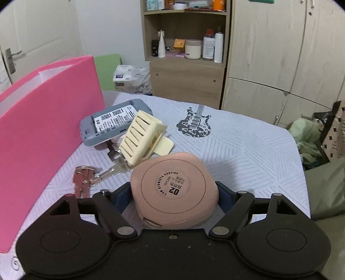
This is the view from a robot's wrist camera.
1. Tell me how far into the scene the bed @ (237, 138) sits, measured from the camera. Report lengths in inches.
approximately 9 in
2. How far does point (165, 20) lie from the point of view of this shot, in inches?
approximately 35 in
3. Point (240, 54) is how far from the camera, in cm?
approximately 68 cm
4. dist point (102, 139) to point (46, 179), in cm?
approximately 10 cm
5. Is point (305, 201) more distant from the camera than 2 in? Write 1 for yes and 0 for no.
1
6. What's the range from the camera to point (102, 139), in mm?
approximately 180 mm
